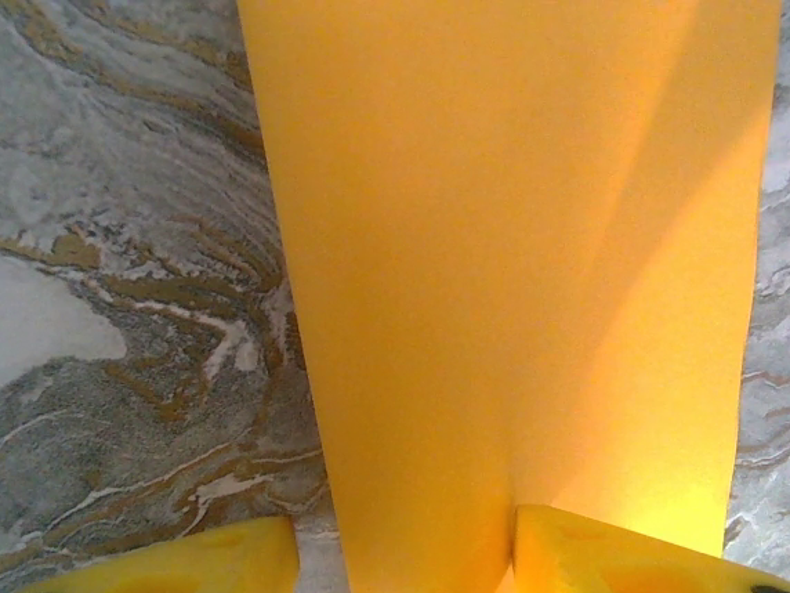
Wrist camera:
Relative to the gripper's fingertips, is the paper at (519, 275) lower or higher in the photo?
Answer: In the photo, the paper at (519, 275) appears higher than the gripper's fingertips.
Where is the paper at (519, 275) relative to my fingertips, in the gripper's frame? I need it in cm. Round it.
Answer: Move the gripper 2 cm right, 4 cm up and 2 cm forward.
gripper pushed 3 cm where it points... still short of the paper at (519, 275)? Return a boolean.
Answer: False
